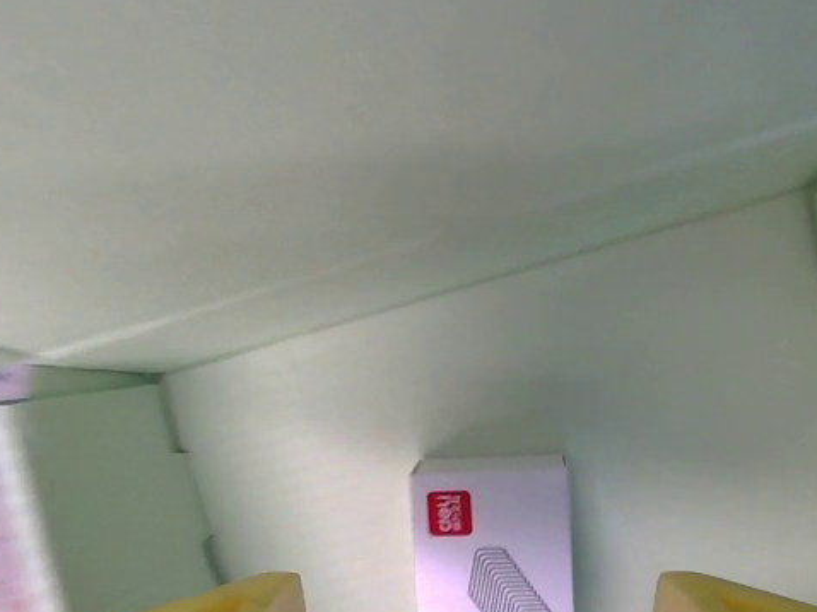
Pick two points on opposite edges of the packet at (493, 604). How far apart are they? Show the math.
Physical span ≈ 3.0 cm
Endpoints: (418, 608), (573, 601)
Span in the image = √((573 - 418)² + (608 - 601)²) = 155 px
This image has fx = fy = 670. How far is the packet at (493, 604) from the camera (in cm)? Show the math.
Depth = focal length · physical span / span in the image = 670 · 3.0 / 155 = 13.0 cm
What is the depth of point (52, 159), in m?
0.060
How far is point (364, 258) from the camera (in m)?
0.109
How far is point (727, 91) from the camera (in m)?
0.081
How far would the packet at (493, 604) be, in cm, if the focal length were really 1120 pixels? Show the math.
Depth = focal length · physical span / span in the image = 1120 · 3.0 / 155 = 21.7 cm
